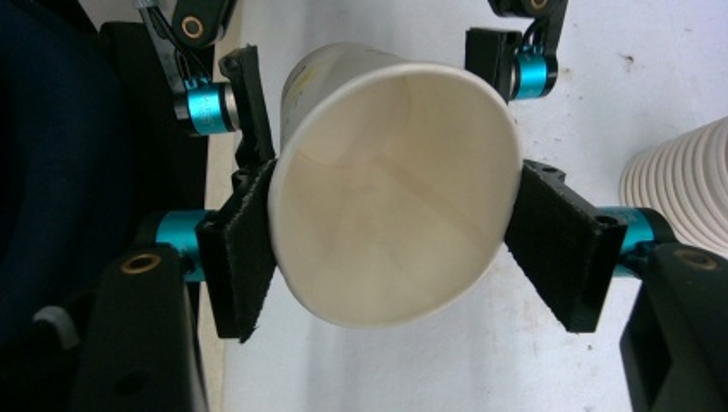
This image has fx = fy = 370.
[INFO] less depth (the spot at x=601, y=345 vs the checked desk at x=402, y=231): not in view
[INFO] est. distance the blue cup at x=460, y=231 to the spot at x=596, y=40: blue cup not visible
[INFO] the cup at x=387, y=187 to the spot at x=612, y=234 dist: 80mm
